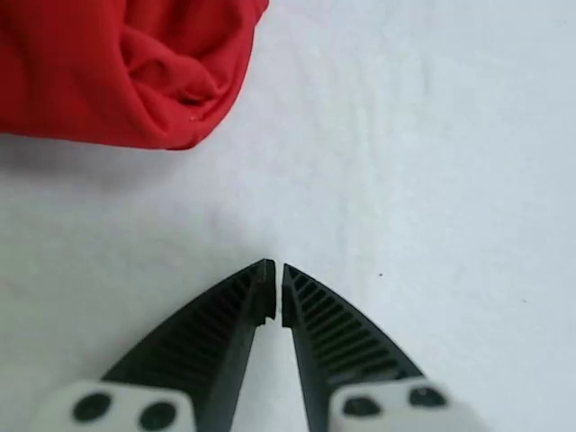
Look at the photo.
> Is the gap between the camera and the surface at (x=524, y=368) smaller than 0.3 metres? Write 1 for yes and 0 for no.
1
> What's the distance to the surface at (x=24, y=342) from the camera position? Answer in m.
0.117 metres
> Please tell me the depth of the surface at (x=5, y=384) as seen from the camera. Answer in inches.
4.6 inches
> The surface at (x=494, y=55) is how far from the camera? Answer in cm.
14.9 centimetres
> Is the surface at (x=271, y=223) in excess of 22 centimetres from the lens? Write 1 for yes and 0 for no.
0
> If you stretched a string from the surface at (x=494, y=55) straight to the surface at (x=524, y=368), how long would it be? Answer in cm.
11.5 centimetres
